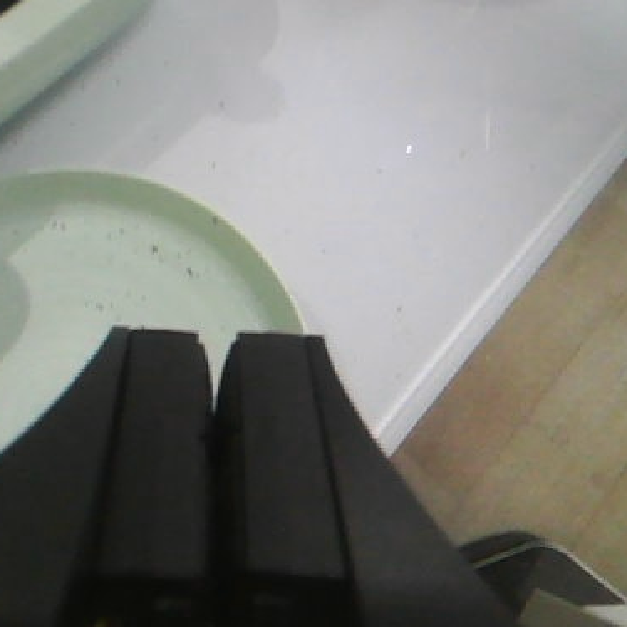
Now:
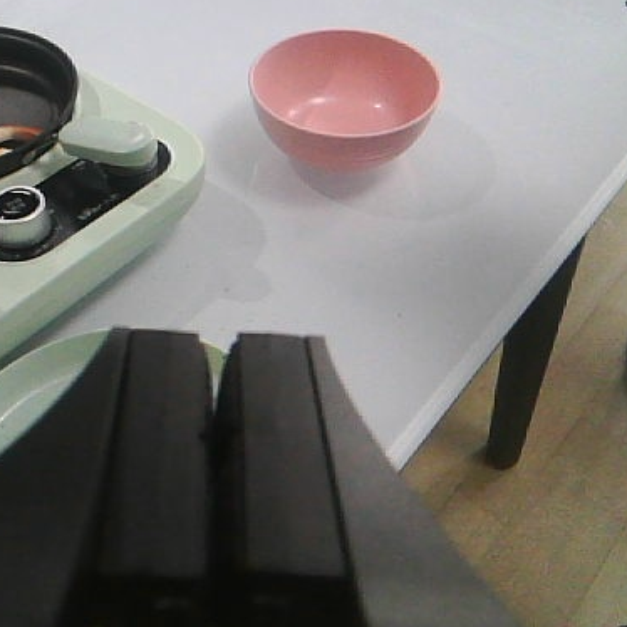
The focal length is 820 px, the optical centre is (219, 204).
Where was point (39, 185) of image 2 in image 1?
out of view
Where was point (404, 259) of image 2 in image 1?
[473, 67]
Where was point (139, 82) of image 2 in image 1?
out of view
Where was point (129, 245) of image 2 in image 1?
[81, 40]
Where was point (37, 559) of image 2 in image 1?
on the gripper
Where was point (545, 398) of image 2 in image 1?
hidden
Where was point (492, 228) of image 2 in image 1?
[597, 25]
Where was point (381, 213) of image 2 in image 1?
out of view
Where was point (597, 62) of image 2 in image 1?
out of view
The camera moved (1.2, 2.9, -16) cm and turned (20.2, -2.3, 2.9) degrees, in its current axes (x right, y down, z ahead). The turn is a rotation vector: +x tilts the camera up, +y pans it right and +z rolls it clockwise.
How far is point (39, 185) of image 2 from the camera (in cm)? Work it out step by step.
In image 1: out of view, so can't triangulate
Estimated depth: about 49.8 cm
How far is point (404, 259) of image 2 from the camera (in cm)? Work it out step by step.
In image 1: (473, 67)
Lens distortion: small
Corrected for the turn = (473, 67) rotated by (-20.2, 2.3, -2.9) degrees = (510, 345)
Shift in x = 510 - 404 = 106 px
Pixels from centre = 510 - 219 = 291 px
Depth = (focal length * move right - pixels from centre * move ahead) / shift = (820 * 1.2 - 291 * (-16)) / 106 = (984 - (-4656)) / 106 = 5640 / 106 = 53.2 cm
